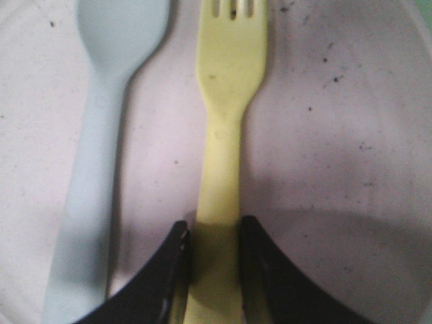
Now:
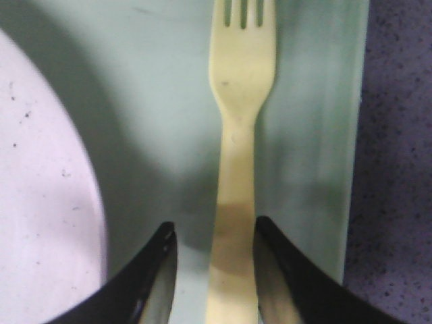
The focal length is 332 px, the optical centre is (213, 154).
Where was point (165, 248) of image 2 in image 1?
on the gripper
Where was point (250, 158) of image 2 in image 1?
moved
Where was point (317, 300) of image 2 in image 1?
on the gripper
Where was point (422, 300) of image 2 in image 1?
out of view
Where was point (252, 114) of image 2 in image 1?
moved
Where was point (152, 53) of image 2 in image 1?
out of view
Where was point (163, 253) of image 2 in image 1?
on the gripper
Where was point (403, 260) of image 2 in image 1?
out of view
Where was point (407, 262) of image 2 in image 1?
out of view
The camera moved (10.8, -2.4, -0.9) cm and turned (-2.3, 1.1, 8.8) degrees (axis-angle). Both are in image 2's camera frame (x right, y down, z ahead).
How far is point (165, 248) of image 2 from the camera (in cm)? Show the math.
In image 1: it moves with the camera, so can't triangulate
Depth by eye ≈ 9.2 cm
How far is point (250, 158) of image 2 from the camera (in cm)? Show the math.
In image 1: it moved, so can't triangulate
Depth by eye ≈ 12.9 cm
